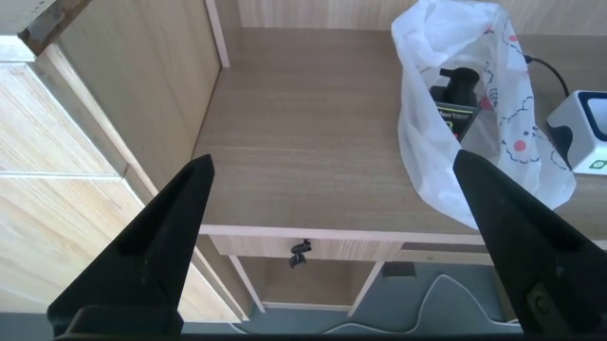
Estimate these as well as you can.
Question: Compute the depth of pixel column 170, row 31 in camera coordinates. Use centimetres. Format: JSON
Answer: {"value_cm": 36.6}

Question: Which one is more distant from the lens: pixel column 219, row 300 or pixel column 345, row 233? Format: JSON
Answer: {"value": "pixel column 219, row 300"}

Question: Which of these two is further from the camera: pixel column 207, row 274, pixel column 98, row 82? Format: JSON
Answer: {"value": "pixel column 207, row 274"}

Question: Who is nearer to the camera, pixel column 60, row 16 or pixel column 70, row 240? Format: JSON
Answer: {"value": "pixel column 60, row 16"}

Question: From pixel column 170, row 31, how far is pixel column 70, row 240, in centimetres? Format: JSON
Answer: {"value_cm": 31.6}

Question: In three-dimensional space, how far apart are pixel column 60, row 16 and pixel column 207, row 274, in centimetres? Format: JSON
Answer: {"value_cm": 45.7}

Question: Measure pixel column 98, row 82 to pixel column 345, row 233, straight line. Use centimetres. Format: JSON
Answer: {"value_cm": 30.2}

